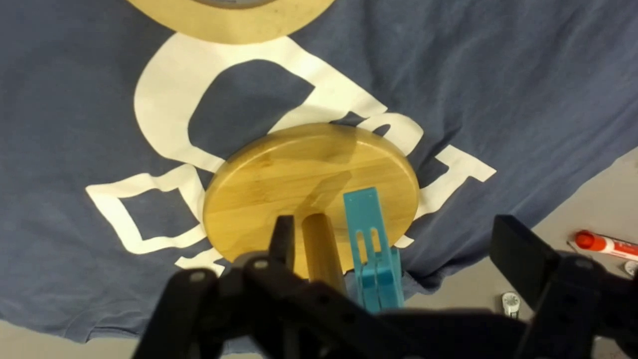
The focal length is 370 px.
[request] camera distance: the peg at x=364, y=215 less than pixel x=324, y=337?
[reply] no
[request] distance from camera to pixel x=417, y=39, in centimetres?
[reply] about 20.0 cm
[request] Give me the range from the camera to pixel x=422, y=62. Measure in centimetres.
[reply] about 20.9 cm
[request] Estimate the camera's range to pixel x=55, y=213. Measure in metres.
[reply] about 0.249 m
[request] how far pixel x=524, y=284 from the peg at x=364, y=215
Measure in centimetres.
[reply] about 10.6 cm
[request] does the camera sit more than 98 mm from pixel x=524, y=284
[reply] yes
